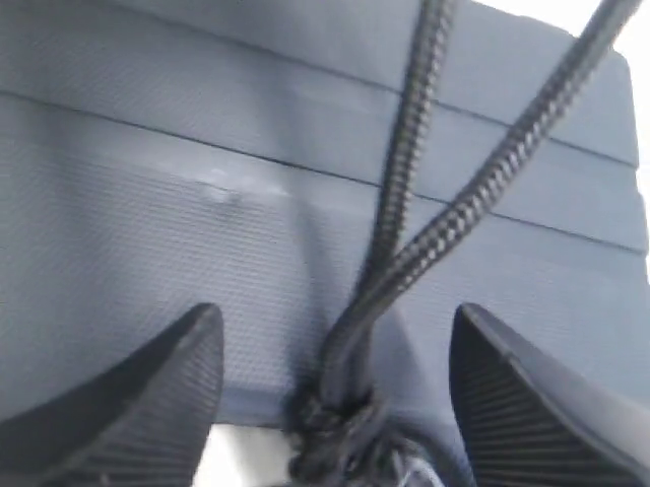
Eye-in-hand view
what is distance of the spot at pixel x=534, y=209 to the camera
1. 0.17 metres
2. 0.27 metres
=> 1
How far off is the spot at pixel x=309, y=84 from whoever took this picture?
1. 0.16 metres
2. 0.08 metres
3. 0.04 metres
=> 1
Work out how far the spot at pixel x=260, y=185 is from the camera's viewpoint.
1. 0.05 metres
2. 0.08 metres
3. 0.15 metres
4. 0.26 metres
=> 3
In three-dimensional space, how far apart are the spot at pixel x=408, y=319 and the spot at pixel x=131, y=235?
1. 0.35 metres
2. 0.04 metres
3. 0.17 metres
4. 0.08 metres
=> 4
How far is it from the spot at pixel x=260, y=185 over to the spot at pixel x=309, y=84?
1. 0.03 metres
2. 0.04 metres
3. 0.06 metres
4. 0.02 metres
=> 2
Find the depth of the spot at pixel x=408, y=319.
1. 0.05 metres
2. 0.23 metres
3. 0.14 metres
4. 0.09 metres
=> 3
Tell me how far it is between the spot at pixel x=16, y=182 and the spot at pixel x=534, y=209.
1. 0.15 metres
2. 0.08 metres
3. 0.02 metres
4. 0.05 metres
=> 1
